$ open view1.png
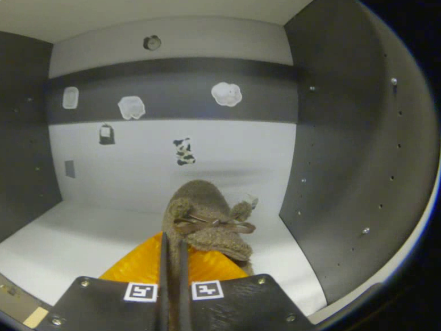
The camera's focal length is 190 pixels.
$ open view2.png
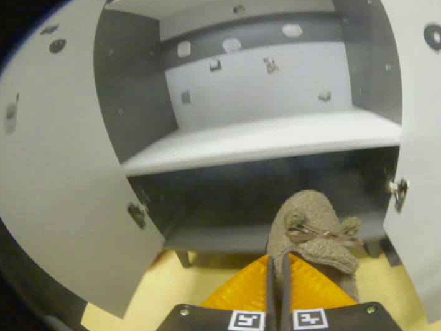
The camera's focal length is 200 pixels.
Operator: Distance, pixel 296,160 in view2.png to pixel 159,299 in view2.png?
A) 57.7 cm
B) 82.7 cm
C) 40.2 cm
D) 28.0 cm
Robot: A
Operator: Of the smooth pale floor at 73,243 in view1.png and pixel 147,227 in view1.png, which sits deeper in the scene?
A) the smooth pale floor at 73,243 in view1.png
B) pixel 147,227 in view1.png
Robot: B
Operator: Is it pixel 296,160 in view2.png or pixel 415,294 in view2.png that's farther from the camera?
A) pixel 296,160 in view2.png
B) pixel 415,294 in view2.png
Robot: A
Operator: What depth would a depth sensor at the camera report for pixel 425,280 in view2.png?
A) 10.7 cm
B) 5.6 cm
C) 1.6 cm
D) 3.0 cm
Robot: A
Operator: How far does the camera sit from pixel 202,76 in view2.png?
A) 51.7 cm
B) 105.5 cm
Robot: A
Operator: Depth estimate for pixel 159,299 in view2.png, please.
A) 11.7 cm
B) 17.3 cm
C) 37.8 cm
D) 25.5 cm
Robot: C
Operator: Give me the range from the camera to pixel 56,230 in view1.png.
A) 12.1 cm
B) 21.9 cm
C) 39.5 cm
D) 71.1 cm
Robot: B
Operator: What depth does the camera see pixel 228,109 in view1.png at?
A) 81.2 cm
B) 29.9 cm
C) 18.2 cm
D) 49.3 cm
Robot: B
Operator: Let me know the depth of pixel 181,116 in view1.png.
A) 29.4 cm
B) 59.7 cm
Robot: A
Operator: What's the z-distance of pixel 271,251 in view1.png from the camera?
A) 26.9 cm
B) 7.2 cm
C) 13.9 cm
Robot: A
